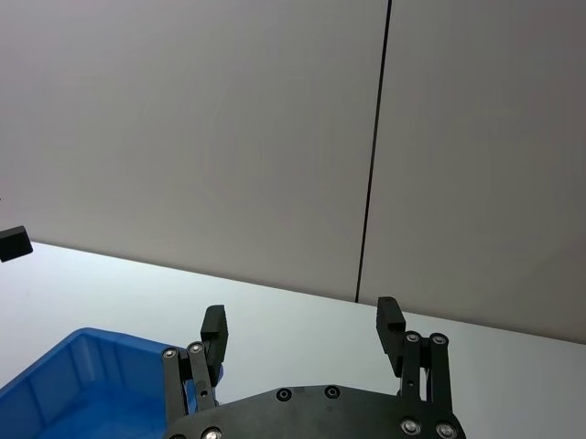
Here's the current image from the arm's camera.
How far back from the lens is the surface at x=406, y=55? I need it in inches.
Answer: Approx. 17.1 inches
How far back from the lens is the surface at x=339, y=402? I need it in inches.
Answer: Approx. 3.9 inches
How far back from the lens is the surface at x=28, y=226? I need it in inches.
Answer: Approx. 30.4 inches
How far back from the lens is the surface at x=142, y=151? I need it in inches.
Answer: Approx. 23.8 inches
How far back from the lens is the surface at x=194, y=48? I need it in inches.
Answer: Approx. 20.2 inches
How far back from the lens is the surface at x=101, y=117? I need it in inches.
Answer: Approx. 23.8 inches
